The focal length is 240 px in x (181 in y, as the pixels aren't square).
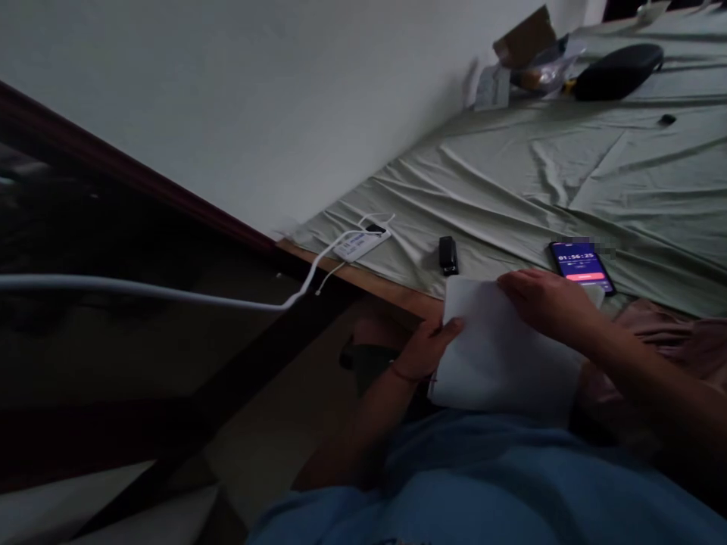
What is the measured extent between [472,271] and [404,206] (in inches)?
14.23

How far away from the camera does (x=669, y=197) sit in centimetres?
33.3

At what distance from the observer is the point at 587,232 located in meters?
0.375

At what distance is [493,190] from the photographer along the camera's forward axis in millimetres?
575

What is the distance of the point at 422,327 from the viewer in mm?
331

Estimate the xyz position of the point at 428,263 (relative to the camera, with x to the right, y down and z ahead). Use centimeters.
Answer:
(14.0, -2.7, 52.1)

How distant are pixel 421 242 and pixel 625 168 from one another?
1.869 ft

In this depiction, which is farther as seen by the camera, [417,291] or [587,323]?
[417,291]

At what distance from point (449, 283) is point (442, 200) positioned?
1.488 feet

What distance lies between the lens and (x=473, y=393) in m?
0.341

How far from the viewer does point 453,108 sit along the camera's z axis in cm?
101.6

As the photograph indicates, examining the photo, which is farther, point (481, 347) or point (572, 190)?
point (572, 190)

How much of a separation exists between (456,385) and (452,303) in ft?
0.627

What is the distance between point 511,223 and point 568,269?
0.200 meters

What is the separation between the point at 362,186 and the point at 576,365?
0.900 meters

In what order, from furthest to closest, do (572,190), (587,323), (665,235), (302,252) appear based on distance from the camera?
(302,252), (572,190), (665,235), (587,323)

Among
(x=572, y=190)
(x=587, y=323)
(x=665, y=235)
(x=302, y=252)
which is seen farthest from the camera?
(x=302, y=252)

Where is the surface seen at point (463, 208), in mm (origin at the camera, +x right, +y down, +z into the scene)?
(253, -223, 581)

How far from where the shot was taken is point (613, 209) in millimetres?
378

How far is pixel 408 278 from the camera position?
52.5 centimetres

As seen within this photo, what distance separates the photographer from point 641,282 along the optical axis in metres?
0.277

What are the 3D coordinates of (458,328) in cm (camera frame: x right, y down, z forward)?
(12.5, 10.1, 30.1)

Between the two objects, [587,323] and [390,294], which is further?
[390,294]
